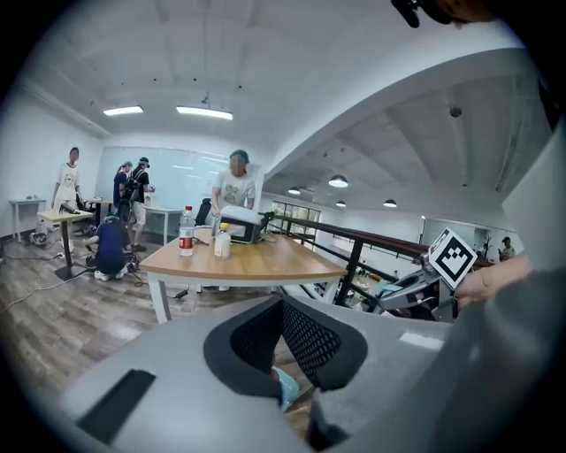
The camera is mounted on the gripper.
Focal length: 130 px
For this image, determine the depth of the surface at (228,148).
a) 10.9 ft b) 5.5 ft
a
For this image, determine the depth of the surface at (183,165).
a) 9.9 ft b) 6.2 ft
a
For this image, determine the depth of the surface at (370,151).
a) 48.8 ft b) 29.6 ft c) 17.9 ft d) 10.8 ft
d
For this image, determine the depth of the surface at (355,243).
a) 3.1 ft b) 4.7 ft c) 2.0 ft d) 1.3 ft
a
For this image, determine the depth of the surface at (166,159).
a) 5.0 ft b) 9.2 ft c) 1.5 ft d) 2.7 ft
b
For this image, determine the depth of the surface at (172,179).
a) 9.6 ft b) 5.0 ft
a
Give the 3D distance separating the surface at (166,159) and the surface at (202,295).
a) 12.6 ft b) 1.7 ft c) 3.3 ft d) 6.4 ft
a
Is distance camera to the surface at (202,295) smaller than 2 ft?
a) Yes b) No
b
